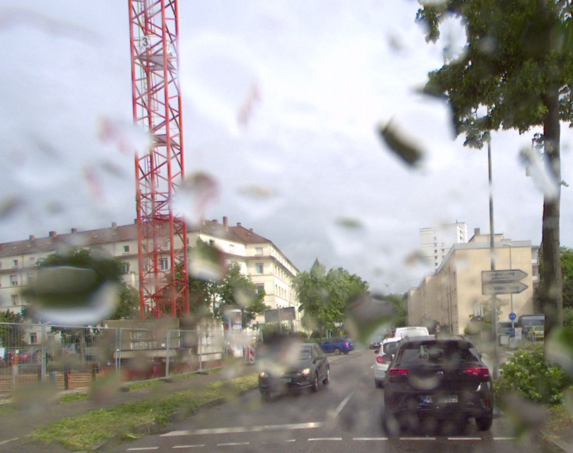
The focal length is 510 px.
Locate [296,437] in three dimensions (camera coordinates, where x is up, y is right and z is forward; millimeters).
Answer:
(-3186, 129, 7577)

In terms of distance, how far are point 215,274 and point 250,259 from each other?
38.9 metres

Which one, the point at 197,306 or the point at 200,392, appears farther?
the point at 197,306

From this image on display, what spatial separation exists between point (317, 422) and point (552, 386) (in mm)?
4354

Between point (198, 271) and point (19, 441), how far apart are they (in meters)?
32.8

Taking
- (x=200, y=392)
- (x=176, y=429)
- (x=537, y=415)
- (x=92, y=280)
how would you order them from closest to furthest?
(x=537, y=415)
(x=176, y=429)
(x=200, y=392)
(x=92, y=280)

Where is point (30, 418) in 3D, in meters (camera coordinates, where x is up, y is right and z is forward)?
(-3.87, -5.04, 10.92)

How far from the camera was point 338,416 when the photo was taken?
9.36m

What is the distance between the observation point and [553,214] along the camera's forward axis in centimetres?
903

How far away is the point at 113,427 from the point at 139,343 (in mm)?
19965

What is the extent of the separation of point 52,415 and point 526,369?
972cm

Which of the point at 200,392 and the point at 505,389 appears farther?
the point at 200,392

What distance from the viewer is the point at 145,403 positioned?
41.1 ft

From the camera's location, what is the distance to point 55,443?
841 centimetres

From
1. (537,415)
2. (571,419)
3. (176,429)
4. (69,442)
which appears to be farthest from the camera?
(176,429)

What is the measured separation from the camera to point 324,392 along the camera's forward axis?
1396 cm

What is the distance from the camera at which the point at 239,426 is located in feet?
30.6

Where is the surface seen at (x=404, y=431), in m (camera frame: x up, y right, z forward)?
(-3.04, 1.77, 7.26)

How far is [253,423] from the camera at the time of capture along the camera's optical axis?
31.6 ft

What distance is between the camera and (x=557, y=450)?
26.2 ft

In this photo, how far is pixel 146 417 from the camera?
403 inches

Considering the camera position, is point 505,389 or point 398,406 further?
point 505,389

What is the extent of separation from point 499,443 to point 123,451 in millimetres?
5730
